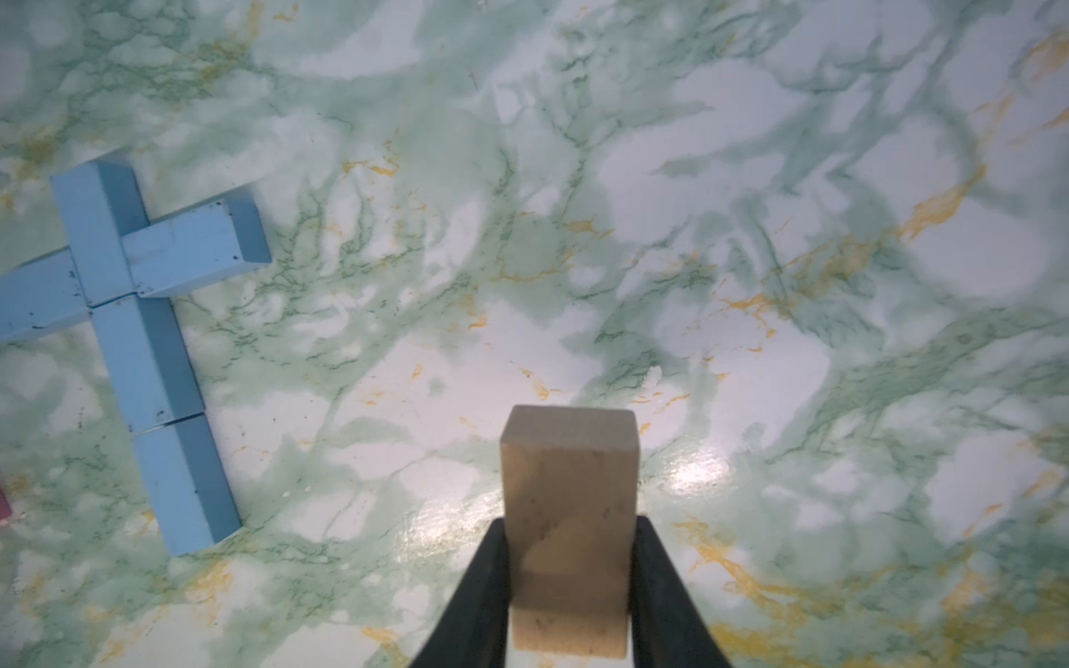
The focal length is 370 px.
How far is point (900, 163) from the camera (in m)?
0.148
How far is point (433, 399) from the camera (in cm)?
17.8
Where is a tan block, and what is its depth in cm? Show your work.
Position in the image: (569, 451)
Endpoints: (505, 527), (634, 534)
Size in pixels = √((634 − 505)² + (534 − 527)²) = 129 px
Real size ≈ 2.7 cm
Depth = focal length × real size / size in pixels = 370 × 2.7 / 129 = 7.7 cm
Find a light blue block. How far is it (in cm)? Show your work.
Position in the image: (206, 244)
Endpoints: (131, 271), (260, 225)
Size in pixels = √((260 − 131)² + (271 − 225)²) = 137 px
Real size ≈ 6.3 cm
Depth = focal length × real size / size in pixels = 370 × 6.3 / 137 = 17.0 cm
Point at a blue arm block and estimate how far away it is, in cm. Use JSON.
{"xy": [113, 205], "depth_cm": 17.6}
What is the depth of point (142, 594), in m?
0.211
